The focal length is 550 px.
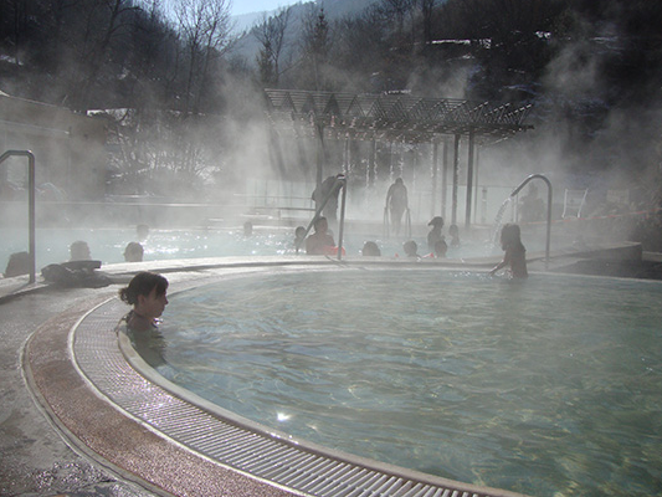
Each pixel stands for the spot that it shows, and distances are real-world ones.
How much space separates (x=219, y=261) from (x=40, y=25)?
3499cm

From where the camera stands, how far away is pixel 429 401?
8.53ft

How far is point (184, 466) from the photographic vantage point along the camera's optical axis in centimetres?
150

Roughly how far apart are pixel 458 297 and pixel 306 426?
125 inches

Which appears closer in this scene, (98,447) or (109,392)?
(98,447)

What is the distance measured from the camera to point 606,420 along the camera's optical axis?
2455 millimetres

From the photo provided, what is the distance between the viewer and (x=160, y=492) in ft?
4.52

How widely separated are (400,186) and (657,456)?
10281 mm

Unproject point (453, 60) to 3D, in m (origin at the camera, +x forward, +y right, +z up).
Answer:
(40.24, 9.01, 13.80)

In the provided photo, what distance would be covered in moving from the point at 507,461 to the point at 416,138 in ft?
42.6

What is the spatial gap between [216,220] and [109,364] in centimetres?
1273

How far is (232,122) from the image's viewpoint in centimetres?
3900

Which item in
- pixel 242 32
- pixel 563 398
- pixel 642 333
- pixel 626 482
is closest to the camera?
pixel 626 482

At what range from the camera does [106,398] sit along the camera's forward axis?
1.99m

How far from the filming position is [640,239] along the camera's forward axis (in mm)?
11967

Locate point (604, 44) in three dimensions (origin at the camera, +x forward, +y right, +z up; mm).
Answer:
(34052, 16922, 12663)

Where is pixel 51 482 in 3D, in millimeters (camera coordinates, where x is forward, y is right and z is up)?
(1410, -713, -597)

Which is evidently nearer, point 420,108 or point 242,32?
point 420,108

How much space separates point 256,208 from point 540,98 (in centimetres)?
2462

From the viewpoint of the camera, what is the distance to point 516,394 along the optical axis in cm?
274

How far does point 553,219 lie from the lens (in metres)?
17.2

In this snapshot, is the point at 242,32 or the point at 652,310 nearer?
the point at 652,310

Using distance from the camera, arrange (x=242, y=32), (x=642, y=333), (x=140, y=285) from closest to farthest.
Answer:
(x=140, y=285) → (x=642, y=333) → (x=242, y=32)
